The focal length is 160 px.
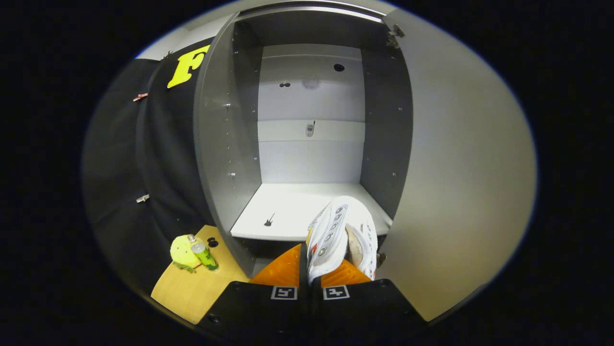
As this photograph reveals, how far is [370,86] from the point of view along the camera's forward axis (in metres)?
0.358

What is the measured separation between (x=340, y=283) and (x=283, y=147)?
46.4 cm

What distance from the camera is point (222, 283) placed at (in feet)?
1.182

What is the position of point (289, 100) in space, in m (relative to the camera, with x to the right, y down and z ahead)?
(-0.066, -0.276, 0.423)

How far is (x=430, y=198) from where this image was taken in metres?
0.182

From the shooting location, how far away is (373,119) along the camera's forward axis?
0.376m

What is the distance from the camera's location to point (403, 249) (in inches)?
9.00

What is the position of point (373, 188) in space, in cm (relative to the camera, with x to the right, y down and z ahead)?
(17.3, 2.8, 40.4)

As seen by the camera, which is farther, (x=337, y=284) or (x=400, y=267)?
(x=400, y=267)

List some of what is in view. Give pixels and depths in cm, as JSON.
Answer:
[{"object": "white shelf", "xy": [283, 207], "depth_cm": 36.7}, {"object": "open shoe cabinet", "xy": [225, 144], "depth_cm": 26.1}]

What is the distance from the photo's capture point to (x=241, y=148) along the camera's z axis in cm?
34.1

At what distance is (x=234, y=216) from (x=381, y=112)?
0.436m

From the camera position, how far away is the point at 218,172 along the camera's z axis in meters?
0.239

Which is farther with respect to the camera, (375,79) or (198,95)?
(375,79)

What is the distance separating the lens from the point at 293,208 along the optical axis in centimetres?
36.4

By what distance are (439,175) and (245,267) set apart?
45.5cm

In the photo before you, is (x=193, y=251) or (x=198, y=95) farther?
(x=193, y=251)

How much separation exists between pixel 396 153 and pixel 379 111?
14.9cm
